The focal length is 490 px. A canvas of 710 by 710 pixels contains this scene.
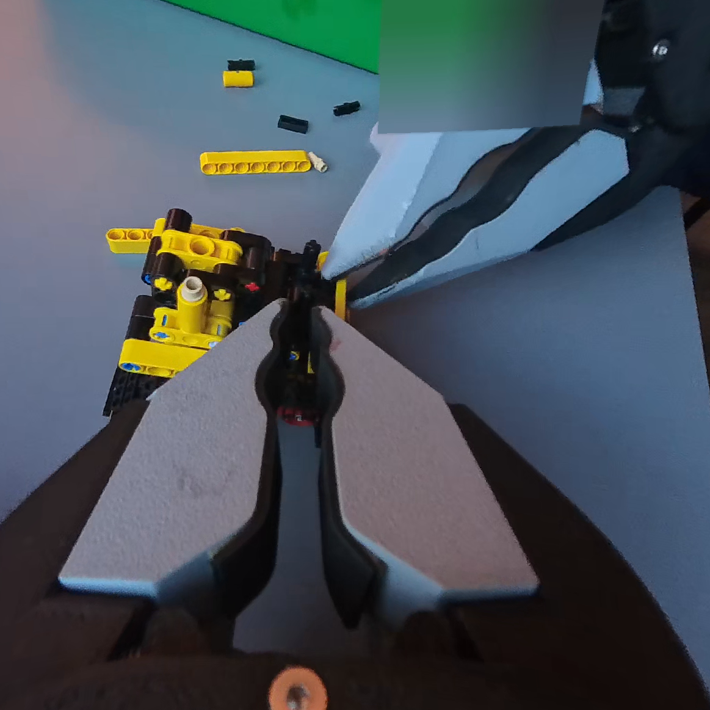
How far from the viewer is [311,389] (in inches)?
6.24

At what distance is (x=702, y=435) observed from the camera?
22.4cm

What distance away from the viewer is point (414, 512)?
0.07m

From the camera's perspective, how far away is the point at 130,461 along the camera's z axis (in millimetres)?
78

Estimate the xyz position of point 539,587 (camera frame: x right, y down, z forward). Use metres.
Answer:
(0.023, 0.031, 0.067)

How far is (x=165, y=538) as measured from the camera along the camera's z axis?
6.7 cm

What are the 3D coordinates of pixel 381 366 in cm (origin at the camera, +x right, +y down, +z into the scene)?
(0.4, 0.3, 10.7)

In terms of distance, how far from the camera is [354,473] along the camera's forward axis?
0.08 m

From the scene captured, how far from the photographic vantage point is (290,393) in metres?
0.16

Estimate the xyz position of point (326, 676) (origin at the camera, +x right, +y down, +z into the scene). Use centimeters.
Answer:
(-0.4, 3.4, 5.1)

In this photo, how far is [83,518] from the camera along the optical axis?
0.07 meters

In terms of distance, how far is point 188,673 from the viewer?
5.0 cm
